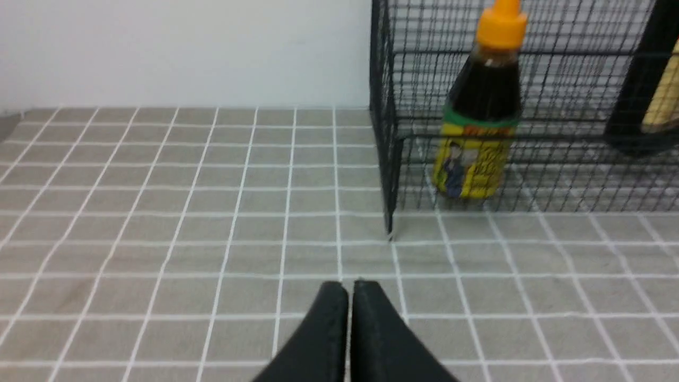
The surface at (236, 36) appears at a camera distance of 536 mm.
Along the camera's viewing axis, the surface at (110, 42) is 528 mm out.
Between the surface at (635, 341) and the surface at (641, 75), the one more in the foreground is the surface at (635, 341).
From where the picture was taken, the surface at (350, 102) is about 604 mm away.
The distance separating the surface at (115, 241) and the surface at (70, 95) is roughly 258 mm.
